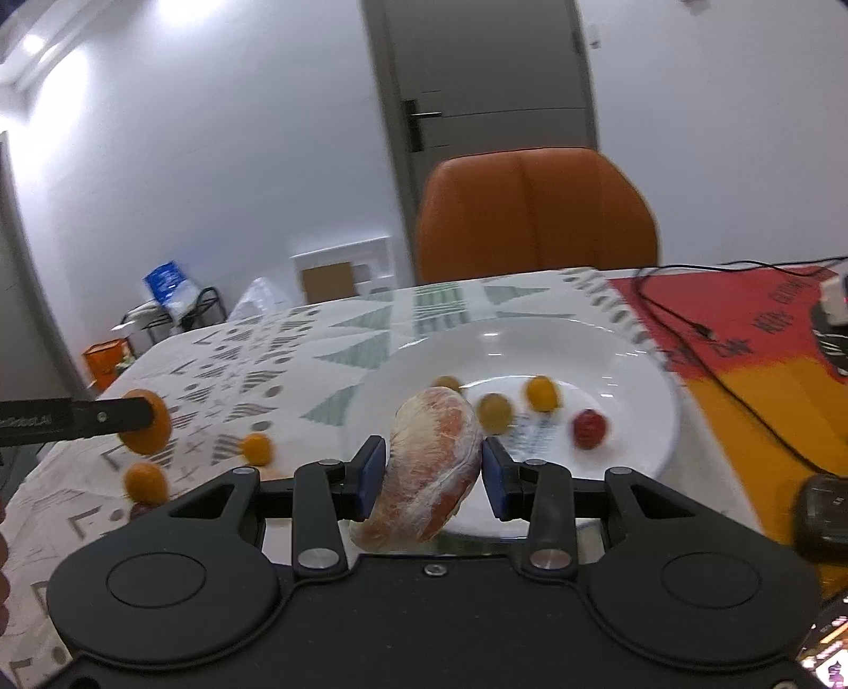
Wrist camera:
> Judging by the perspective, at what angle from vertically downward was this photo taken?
61°
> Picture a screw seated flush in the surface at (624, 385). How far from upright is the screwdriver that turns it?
42°
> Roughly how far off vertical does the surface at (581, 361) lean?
49°
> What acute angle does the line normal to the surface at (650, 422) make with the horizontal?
45°
